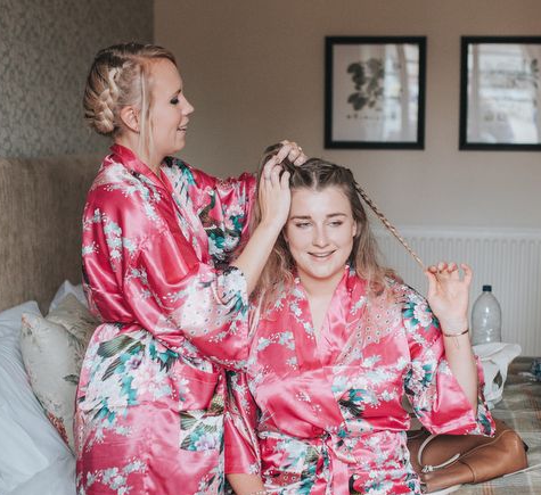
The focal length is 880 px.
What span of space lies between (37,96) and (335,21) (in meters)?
2.28

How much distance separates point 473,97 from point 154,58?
11.2ft

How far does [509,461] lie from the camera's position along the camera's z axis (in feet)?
6.61

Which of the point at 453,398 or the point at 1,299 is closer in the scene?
the point at 453,398

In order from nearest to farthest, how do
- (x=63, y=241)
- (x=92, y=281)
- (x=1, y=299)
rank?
1. (x=92, y=281)
2. (x=1, y=299)
3. (x=63, y=241)

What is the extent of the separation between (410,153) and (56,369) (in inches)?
129

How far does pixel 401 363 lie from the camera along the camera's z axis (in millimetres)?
1809

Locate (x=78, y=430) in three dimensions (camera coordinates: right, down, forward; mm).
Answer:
(-380, 362, 1712)

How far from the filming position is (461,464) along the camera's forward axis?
6.56ft

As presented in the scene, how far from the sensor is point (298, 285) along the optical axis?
6.33ft

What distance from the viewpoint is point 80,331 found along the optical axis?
2.23 meters

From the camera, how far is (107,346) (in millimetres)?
1696

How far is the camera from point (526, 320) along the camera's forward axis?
498 cm

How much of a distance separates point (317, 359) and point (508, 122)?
135 inches

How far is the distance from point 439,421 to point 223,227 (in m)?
0.63

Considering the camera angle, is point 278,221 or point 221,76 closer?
point 278,221

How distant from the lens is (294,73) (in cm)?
499

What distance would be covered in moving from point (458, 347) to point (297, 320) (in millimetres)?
337

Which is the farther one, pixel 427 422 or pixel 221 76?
pixel 221 76

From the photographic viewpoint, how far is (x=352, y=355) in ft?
5.98

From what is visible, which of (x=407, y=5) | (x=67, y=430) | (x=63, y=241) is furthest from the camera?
(x=407, y=5)

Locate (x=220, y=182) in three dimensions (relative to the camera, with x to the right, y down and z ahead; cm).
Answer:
(-11, -15, 202)

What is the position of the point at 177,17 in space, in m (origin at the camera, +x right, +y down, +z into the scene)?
(-0.53, -1.30, 5.03)
